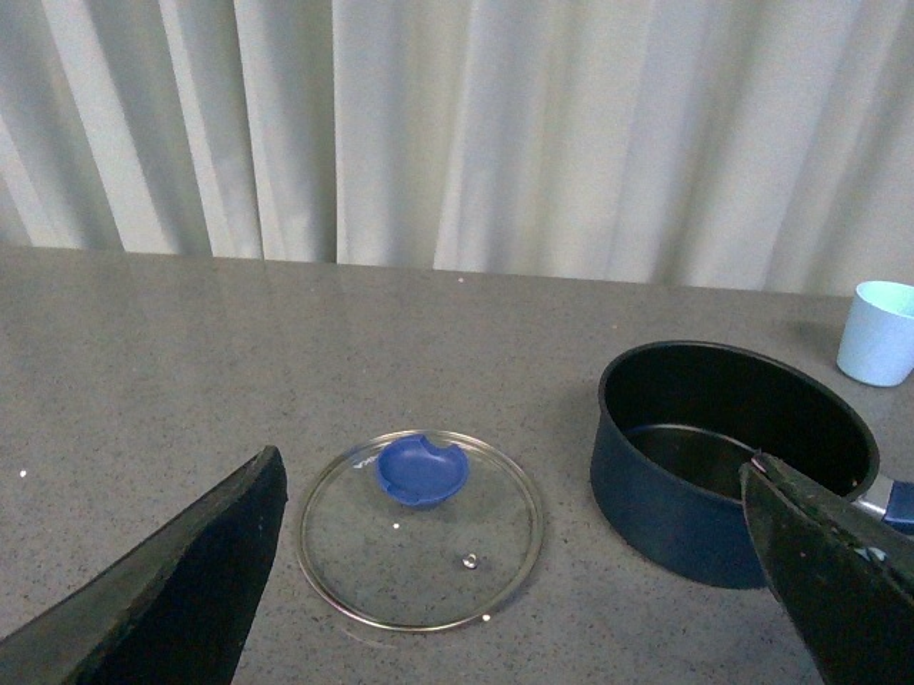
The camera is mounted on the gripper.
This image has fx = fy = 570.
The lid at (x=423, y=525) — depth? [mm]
389mm.
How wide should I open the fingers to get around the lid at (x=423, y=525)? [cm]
16.8cm.
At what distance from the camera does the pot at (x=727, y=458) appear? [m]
0.449m.
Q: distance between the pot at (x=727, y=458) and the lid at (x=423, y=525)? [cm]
24.7cm.
